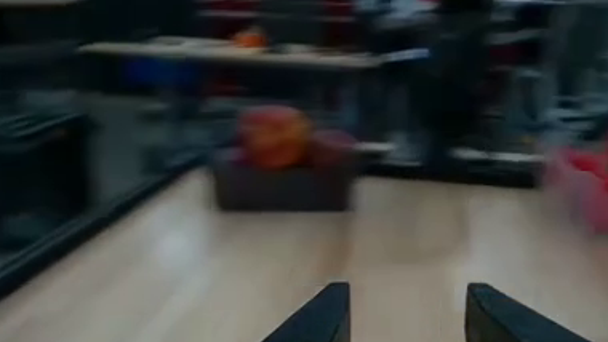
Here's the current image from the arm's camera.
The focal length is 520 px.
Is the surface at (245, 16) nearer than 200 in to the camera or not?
yes
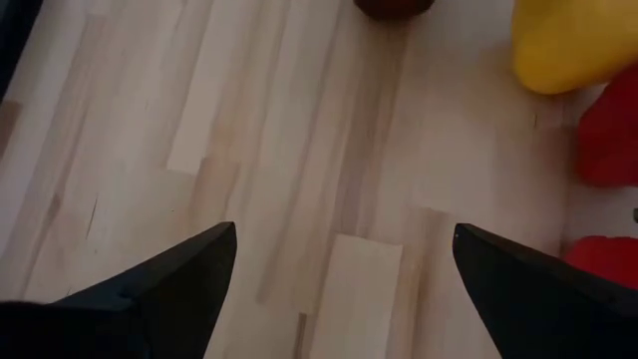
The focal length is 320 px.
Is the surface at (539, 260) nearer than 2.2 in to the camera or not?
no
